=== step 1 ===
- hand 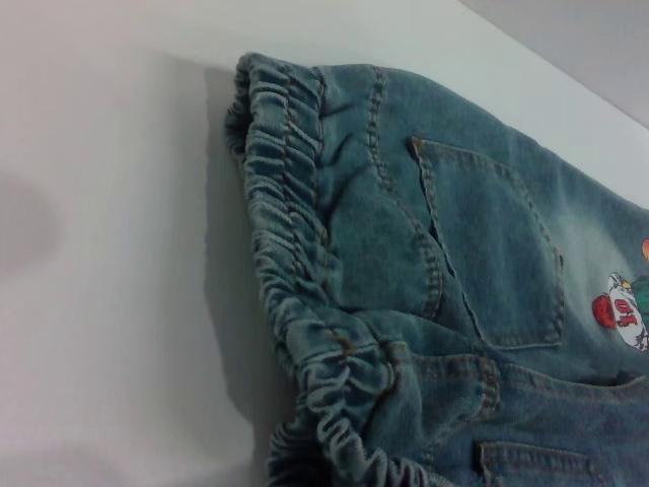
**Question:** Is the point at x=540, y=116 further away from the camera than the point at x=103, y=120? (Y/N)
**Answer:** Y.

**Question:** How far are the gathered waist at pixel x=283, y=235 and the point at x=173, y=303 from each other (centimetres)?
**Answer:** 5.4 cm.

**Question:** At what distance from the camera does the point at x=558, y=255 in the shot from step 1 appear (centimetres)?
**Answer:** 43.6 cm.

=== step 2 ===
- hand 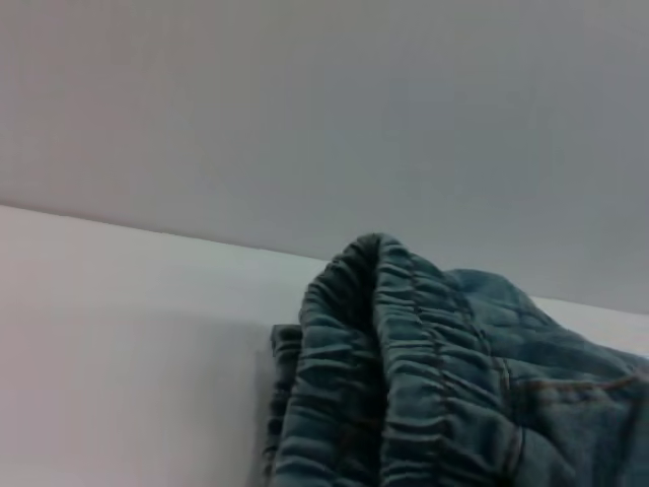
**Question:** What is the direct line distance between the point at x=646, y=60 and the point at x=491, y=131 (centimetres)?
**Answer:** 9.2 cm.

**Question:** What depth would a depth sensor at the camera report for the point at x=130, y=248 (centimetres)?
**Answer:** 32.6 cm.

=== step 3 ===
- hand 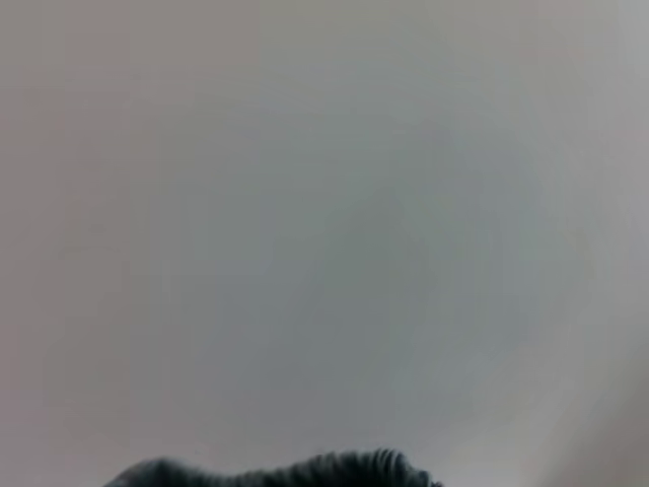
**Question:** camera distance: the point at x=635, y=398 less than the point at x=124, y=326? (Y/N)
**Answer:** N.

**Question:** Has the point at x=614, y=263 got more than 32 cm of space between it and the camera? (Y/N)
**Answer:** Y.

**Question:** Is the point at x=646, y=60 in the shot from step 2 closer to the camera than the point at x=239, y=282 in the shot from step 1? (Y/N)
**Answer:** N.

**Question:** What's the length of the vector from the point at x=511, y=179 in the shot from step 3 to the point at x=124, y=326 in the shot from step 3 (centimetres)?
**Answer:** 31.2 cm.

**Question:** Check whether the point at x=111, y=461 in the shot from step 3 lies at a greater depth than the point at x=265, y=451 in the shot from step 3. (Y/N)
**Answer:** N.

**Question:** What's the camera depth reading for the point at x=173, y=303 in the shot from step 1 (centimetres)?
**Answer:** 23.4 cm.

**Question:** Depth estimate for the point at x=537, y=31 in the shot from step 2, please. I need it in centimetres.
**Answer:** 31.7 cm.

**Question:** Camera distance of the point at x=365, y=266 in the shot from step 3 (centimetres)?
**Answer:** 41.9 cm.

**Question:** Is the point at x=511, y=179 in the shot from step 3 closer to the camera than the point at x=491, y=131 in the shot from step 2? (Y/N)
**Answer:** N.

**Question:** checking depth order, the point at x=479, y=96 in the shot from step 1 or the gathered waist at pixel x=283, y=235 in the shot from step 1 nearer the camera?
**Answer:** The gathered waist at pixel x=283, y=235 in the shot from step 1.

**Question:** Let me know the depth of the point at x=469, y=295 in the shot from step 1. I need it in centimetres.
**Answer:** 35.2 cm.

